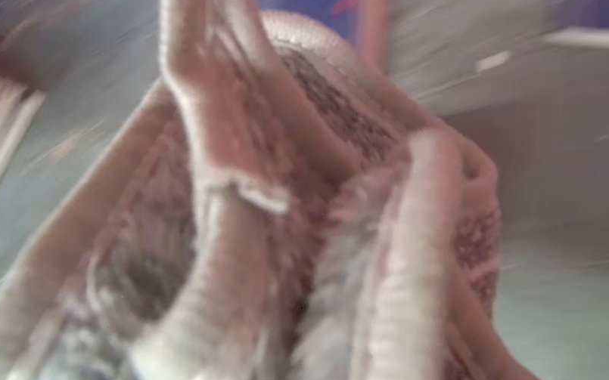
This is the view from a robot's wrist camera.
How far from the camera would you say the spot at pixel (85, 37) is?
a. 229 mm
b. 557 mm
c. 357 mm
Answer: c. 357 mm
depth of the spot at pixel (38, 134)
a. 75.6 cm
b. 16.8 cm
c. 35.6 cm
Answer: c. 35.6 cm
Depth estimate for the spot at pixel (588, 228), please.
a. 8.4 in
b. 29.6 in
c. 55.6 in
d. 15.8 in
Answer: a. 8.4 in
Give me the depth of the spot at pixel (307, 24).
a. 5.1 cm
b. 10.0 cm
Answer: b. 10.0 cm
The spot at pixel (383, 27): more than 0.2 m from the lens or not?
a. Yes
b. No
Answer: a. Yes
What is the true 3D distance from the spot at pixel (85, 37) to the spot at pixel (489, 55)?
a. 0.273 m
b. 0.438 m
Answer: a. 0.273 m
